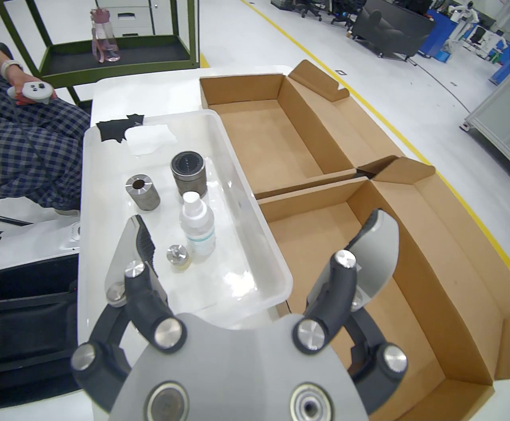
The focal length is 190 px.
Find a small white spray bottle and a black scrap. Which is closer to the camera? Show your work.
Small white spray bottle: pixel (197, 225), depth: about 20.9 cm
Black scrap: pixel (116, 128), depth: about 28.1 cm
Comparison: 20.9 < 28.1
Answer: small white spray bottle
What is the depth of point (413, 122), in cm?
183.9
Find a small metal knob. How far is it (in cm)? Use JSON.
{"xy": [177, 256], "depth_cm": 25.0}
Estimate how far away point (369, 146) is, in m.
0.49
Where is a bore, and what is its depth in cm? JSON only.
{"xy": [139, 184], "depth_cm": 29.5}
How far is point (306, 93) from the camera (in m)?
0.46
